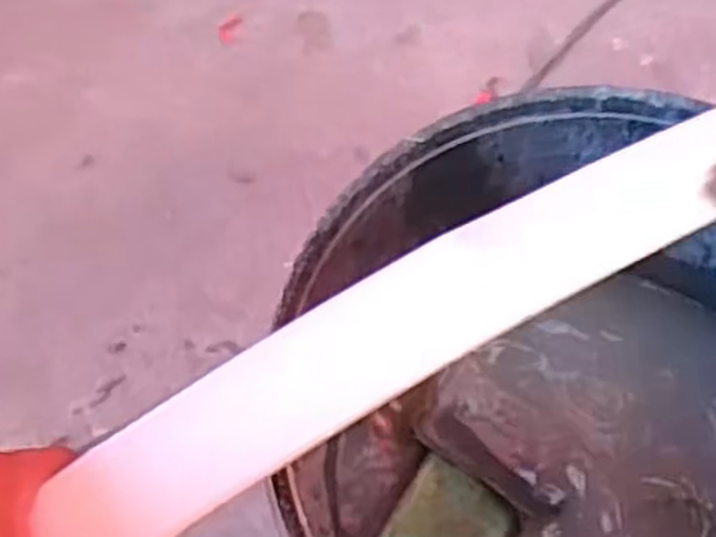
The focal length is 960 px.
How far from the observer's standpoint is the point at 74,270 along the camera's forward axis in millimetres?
829

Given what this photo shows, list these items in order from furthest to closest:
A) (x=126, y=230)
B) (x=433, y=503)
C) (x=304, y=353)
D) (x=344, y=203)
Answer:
(x=126, y=230)
(x=433, y=503)
(x=344, y=203)
(x=304, y=353)

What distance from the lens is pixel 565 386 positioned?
575 mm

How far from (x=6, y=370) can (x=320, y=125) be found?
332 millimetres

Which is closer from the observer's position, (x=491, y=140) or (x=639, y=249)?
(x=639, y=249)

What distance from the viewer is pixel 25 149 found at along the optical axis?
2.916ft

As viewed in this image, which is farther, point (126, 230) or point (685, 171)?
point (126, 230)

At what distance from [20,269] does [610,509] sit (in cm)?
54.4

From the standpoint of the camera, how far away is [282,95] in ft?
2.879

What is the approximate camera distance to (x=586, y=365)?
58.1 centimetres

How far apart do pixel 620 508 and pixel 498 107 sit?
0.769 feet

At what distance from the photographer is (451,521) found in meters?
0.532

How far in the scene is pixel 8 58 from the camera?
0.936 metres

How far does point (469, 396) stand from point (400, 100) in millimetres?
375

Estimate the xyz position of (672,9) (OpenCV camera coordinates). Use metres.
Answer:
(0.297, -0.244, 0.883)

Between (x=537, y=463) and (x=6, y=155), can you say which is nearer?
(x=537, y=463)

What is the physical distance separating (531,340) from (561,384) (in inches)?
1.27

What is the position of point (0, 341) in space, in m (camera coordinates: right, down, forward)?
(-0.293, 0.060, 0.808)

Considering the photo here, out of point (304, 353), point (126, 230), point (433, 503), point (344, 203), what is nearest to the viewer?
point (304, 353)

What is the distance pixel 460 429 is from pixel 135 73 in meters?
0.532

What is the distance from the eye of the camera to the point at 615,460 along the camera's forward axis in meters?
0.547

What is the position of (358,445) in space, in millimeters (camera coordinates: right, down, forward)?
(0, 101, 555)

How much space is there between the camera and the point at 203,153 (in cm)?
85.7
